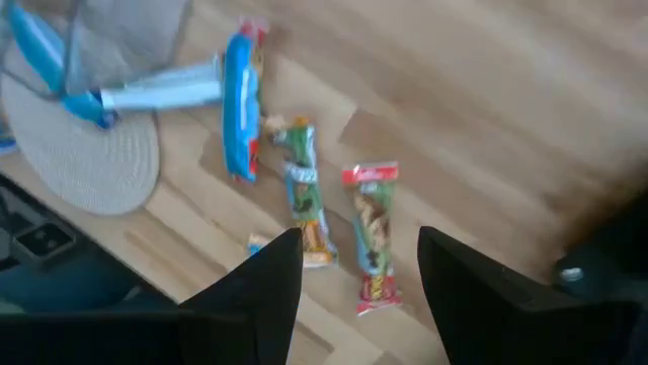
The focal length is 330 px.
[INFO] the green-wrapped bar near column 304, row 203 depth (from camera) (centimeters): 28
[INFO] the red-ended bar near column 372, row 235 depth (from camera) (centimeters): 26
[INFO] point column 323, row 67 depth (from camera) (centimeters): 25
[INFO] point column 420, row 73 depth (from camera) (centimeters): 23
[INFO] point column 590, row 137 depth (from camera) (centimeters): 21
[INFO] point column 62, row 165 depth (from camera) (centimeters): 37
